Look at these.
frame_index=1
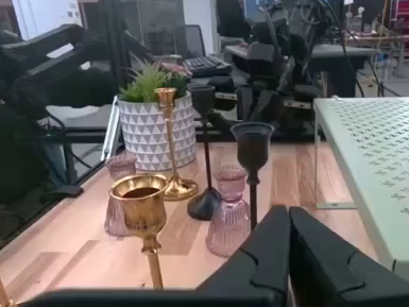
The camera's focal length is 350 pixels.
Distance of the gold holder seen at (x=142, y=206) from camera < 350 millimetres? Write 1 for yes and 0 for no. 1
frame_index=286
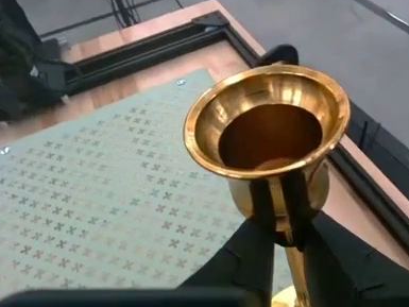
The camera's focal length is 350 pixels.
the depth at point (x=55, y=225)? Approximately 270 millimetres.
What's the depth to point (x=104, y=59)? Approximately 686 millimetres.
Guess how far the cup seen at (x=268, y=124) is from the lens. Approximately 89 millimetres.
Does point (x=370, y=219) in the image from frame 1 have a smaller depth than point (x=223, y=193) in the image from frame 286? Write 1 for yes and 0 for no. 1
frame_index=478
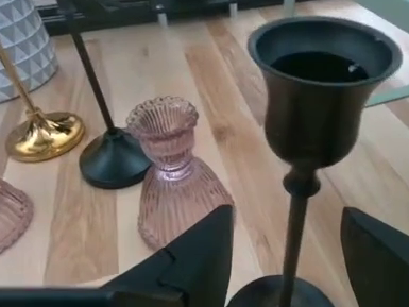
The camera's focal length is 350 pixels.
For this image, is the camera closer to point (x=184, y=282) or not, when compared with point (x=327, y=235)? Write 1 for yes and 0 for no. 1
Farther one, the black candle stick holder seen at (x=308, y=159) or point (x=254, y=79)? Point (x=254, y=79).
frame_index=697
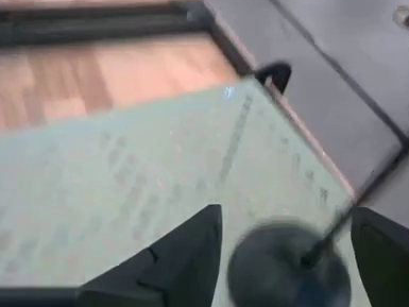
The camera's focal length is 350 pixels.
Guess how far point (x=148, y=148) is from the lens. Approximately 230 millimetres.
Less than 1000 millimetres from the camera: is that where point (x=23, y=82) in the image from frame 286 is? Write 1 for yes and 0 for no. 1
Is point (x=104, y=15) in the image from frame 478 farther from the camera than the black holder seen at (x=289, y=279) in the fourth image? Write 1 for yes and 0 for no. 1
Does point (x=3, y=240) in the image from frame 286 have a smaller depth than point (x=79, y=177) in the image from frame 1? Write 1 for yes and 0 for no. 1
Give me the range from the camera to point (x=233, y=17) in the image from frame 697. Approximately 2216 millimetres.
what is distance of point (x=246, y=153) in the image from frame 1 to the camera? Approximately 258 millimetres.
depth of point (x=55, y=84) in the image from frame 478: Approximately 418 millimetres.
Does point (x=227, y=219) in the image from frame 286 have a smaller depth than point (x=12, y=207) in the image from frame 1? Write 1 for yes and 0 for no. 1
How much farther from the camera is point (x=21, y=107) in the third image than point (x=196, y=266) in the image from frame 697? 310 millimetres.
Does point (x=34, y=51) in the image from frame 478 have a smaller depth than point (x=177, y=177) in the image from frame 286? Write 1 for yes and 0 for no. 0
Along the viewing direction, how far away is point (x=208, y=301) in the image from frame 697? Approximately 89 millimetres.
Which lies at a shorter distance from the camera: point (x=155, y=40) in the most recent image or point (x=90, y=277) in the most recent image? Point (x=90, y=277) in the most recent image.
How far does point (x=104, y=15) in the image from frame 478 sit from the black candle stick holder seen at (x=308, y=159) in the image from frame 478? Approximately 506 millimetres.
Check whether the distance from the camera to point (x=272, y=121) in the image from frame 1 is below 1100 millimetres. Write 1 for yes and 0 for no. 1
